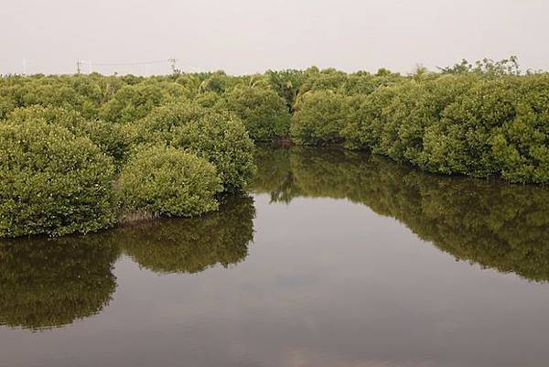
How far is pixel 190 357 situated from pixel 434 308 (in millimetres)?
8712

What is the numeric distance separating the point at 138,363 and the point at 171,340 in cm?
160

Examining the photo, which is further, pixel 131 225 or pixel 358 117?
pixel 358 117

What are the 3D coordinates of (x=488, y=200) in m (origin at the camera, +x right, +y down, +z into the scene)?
(13.94, 1.13, 35.81)

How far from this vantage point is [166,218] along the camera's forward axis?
1195 inches

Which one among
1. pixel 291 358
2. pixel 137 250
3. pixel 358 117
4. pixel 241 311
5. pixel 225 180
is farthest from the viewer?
pixel 358 117

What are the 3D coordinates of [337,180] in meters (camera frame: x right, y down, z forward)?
(5.35, -0.23, 46.88)

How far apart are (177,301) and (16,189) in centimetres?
1038

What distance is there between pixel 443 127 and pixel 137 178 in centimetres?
2801

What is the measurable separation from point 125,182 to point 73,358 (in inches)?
553

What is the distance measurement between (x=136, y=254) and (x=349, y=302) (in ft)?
34.7

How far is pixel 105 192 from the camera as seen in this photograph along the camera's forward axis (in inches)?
1081

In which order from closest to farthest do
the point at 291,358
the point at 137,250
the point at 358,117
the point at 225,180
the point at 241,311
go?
the point at 291,358 < the point at 241,311 < the point at 137,250 < the point at 225,180 < the point at 358,117

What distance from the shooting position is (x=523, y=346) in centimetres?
1653

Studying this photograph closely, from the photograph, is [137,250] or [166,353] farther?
[137,250]

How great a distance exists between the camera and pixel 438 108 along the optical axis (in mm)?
48562

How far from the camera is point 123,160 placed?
113ft

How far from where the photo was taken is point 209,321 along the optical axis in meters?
18.6

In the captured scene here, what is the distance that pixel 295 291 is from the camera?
21.2m

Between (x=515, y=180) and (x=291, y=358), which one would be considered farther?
(x=515, y=180)

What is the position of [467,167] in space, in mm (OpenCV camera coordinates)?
(15664, -1339, 44625)

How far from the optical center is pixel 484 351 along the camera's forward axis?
16203mm

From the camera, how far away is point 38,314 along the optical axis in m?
19.3
